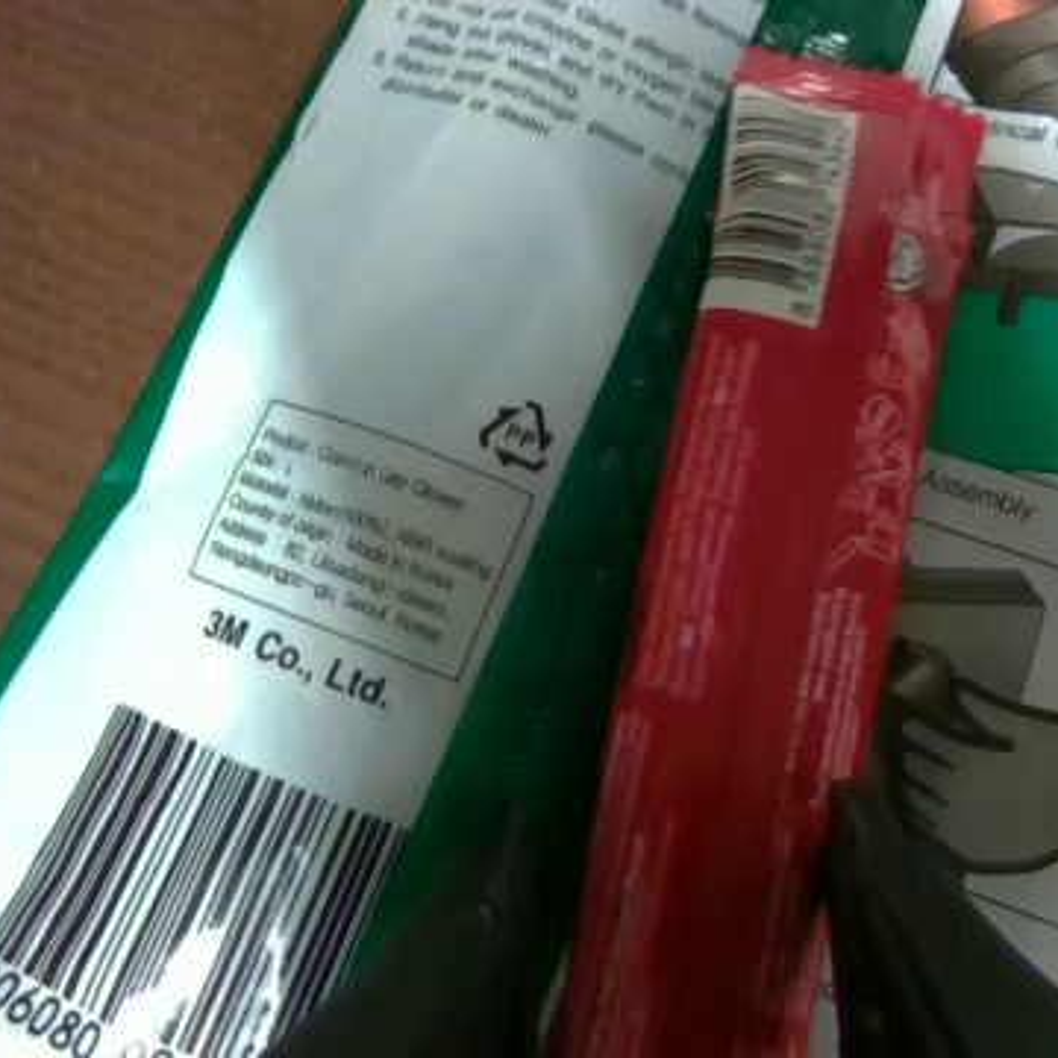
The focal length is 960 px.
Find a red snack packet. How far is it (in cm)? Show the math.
Position in the image: (839, 233)
Edge pixels: (648, 550), (893, 598)
Size in pixels = √((893 − 648)² + (598 − 550)²) = 250 px
True size ≈ 2.7 cm
Distance from the camera = focal length × true size ÷ size in pixels = 960 × 2.7 ÷ 250 = 10.4 cm
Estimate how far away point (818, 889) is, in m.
0.094
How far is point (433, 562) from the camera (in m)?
0.105
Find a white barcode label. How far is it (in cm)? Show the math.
Position in the image: (794, 136)
Edge pixels: (720, 196), (842, 216)
Size in pixels = √((842 − 720)² + (216 − 196)²) = 124 px
True size ≈ 1.5 cm
Distance from the camera = focal length × true size ÷ size in pixels = 960 × 1.5 ÷ 124 = 11.6 cm
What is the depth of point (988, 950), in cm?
6.3
